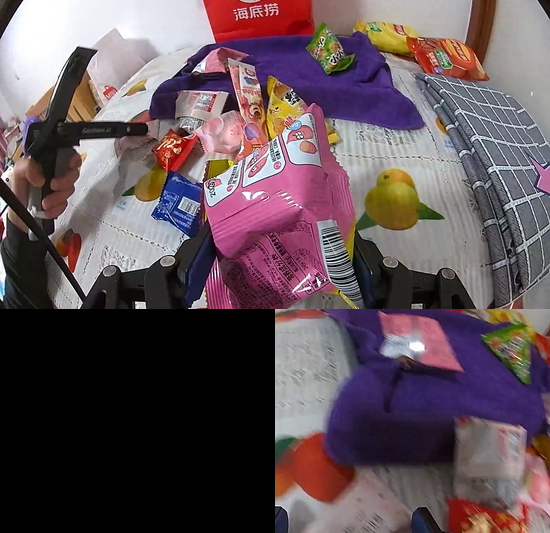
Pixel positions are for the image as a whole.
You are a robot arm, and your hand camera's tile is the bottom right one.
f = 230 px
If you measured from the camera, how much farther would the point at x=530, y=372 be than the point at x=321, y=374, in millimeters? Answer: 123 mm
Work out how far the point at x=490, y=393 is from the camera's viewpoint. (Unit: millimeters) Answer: 256 mm
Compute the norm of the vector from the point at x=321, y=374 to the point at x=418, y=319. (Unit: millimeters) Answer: 110 mm
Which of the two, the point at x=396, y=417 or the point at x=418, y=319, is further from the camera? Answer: The point at x=418, y=319
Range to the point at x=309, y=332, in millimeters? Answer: 234 mm
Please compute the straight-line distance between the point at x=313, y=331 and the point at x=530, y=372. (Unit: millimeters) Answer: 310 mm
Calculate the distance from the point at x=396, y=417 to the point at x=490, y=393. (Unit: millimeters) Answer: 162 mm
